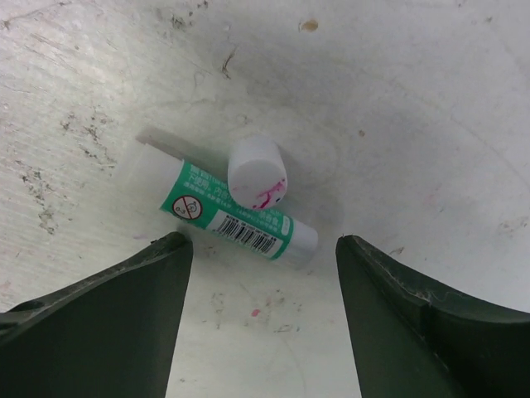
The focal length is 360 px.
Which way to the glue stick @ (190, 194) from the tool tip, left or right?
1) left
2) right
1
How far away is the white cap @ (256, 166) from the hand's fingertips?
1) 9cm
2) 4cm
2
